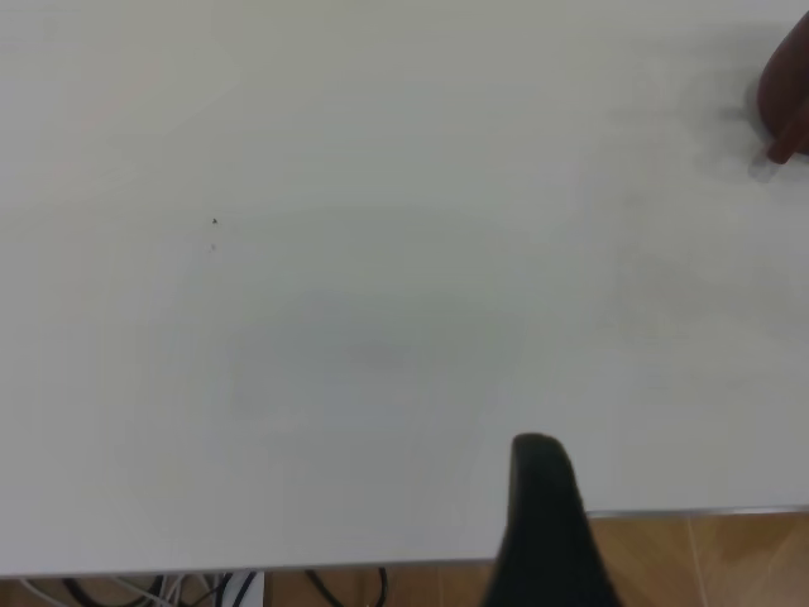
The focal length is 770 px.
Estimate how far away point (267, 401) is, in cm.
49.5
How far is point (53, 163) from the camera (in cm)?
56.0
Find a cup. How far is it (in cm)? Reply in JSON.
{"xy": [789, 89], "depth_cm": 51.6}
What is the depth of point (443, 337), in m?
0.510
